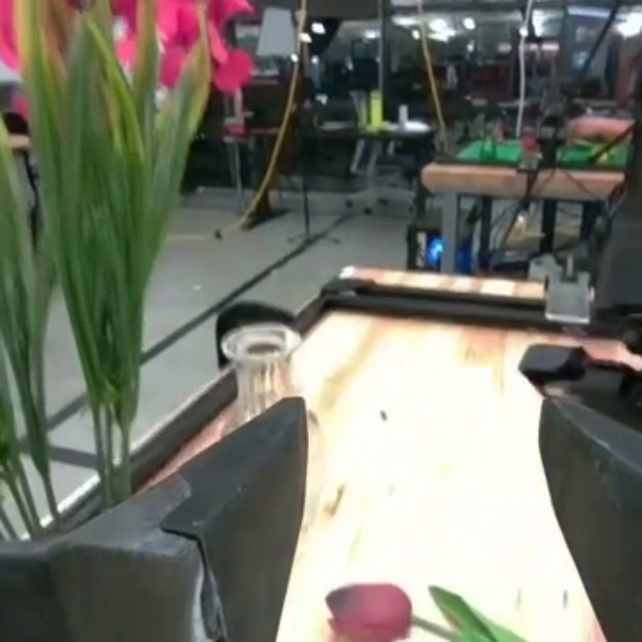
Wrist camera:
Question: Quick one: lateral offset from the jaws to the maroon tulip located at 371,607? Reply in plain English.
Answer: To line the gripper up with the maroon tulip located at 371,607, it needs to move 0.4 inches to the left.

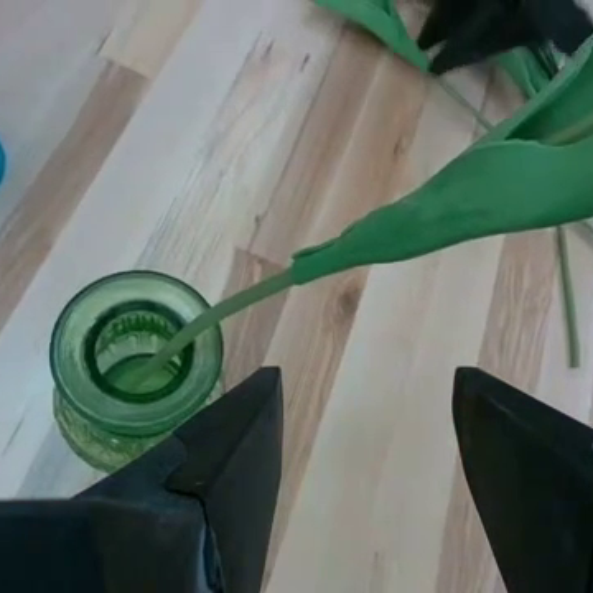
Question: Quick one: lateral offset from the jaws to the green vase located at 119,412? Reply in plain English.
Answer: To line the gripper up with the green vase located at 119,412, it needs to move 2.7 inches to the left.

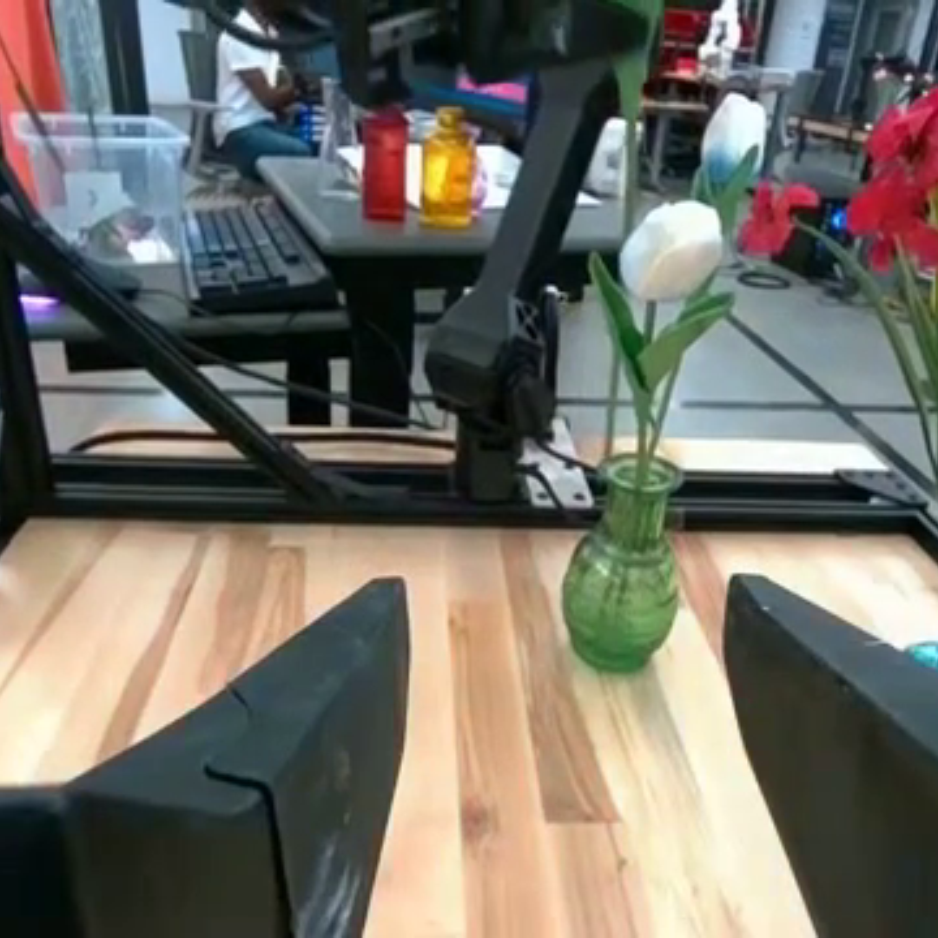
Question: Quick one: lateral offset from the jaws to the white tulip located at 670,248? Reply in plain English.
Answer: To line the gripper up with the white tulip located at 670,248, it needs to move 2.4 inches to the right.

